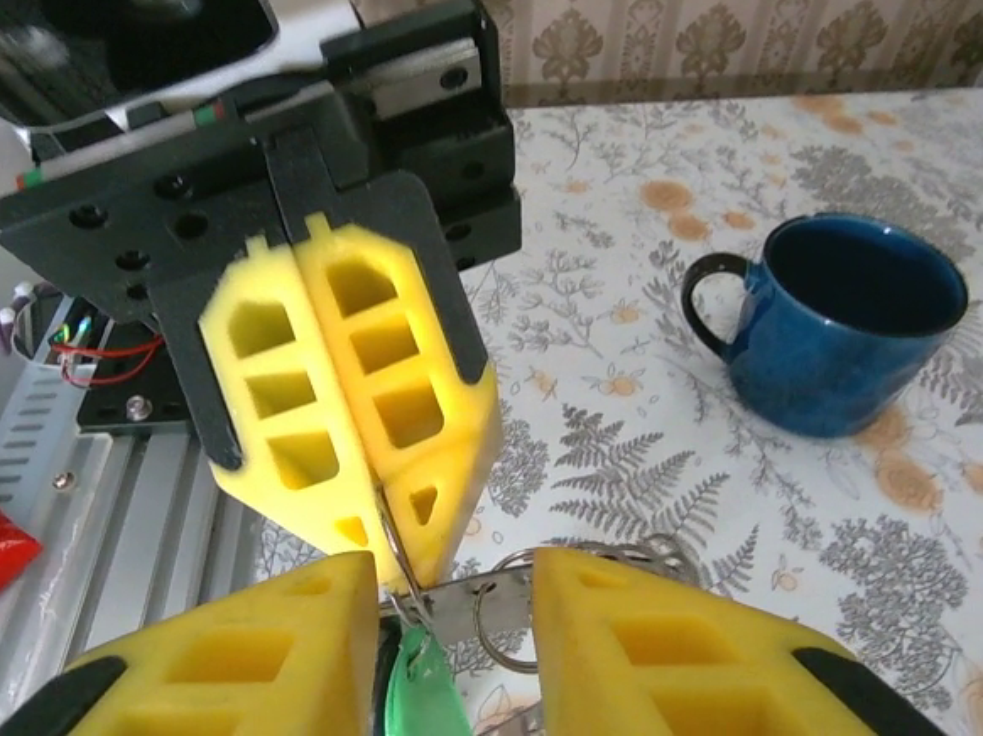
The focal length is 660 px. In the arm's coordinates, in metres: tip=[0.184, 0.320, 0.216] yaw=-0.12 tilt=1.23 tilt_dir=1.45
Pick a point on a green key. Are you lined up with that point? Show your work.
Green key: at (412, 691)
Going straight down, the gripper lands at: (455, 648)
Error right in the image ≈ -0.006 m
Error up in the image ≈ -0.005 m
Image right, in the arm's axes = (cos(yaw), sin(yaw)) = (cos(-0.12), sin(-0.12)) = (0.993, -0.120)
Image up, in the arm's axes = (-sin(yaw), cos(yaw)) = (0.120, 0.993)
Move = error right · image right + error up · image up = -0.006 · (0.993, -0.120) + (-0.005) · (0.120, 0.993) = (-0.007, -0.004) m
New position = tip + move = (0.184, 0.320) + (-0.007, -0.004) = (0.177, 0.316) m
Distance to move = √((-0.007)² + (-0.004)²) = 0.008 m
Lined up (within 0.02 m)? 0.008 < 0.02, so yes
